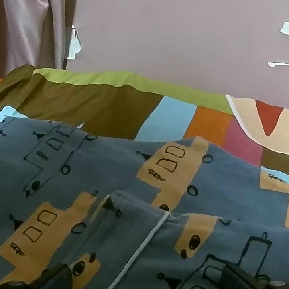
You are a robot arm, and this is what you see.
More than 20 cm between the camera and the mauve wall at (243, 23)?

yes

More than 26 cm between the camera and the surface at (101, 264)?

no

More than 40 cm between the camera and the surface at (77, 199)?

no

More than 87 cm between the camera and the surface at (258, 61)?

no

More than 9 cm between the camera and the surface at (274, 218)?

yes

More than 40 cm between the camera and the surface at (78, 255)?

no

